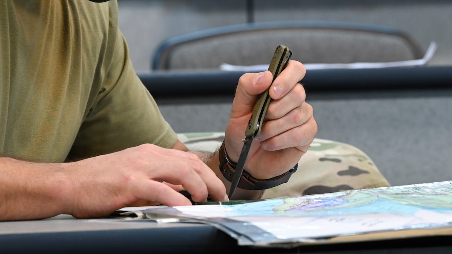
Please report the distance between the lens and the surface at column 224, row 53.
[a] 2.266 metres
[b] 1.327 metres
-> a
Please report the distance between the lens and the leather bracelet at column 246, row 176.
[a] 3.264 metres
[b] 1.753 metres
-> b
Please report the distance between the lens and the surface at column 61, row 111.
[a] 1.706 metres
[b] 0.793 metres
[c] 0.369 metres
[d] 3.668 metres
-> a
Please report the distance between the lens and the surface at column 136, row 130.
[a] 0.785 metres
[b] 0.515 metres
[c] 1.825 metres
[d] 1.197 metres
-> c
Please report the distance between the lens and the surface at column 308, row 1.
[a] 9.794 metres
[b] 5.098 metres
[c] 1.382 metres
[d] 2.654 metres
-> d
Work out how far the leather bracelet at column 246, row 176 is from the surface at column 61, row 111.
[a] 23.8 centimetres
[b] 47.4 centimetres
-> a
